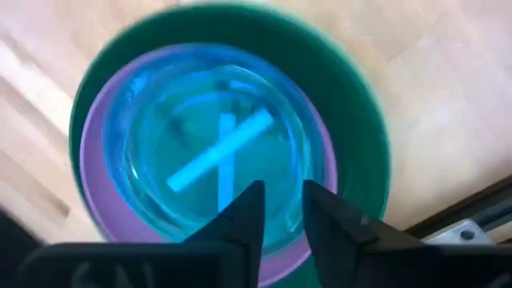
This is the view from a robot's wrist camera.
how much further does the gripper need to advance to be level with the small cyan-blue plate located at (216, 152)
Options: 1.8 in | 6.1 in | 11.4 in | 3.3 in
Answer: 3.3 in
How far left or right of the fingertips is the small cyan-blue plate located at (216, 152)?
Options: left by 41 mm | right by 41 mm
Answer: left by 41 mm
